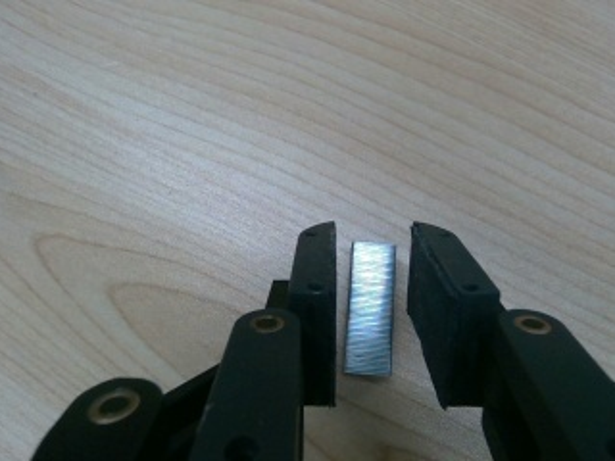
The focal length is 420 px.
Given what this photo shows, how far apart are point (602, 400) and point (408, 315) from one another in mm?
66

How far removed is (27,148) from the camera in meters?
0.139

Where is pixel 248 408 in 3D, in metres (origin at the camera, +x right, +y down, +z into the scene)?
(-0.007, 0.022, 0.053)

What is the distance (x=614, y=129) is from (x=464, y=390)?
11.1cm

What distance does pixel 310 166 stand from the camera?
13.2cm

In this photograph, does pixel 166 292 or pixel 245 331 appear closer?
pixel 245 331

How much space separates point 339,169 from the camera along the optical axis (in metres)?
0.131

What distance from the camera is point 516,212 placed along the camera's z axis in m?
0.124

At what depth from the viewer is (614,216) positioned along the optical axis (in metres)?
0.122

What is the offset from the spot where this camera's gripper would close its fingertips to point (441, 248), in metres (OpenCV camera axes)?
(0.010, -0.003, -0.028)

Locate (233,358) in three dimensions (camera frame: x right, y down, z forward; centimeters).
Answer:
(-1.1, 1.9, 6.3)

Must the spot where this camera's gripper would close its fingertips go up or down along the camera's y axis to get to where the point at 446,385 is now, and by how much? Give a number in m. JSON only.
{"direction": "down", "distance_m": 0.022}

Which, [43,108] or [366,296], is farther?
[43,108]

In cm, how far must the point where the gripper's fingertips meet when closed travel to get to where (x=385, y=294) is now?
1.2

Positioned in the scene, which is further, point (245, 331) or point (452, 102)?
point (452, 102)

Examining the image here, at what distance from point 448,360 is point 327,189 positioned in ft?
0.230

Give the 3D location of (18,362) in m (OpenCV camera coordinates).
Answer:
(-0.079, 0.036, 0.120)

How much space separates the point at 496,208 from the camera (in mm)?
125

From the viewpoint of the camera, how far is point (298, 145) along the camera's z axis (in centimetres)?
13.4

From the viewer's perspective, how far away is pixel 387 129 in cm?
13.4

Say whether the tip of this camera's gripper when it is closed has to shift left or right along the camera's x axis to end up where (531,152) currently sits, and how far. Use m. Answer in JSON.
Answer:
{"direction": "right", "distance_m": 0.055}

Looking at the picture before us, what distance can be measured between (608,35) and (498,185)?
7.4cm

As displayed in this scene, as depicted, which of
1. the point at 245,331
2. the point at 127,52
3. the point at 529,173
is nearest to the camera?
the point at 245,331

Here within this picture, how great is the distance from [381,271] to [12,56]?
146 millimetres

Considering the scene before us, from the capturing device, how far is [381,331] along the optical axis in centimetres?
10.7

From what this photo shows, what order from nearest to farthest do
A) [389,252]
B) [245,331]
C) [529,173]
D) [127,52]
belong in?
[245,331]
[389,252]
[529,173]
[127,52]

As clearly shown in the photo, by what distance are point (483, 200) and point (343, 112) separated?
0.053 meters
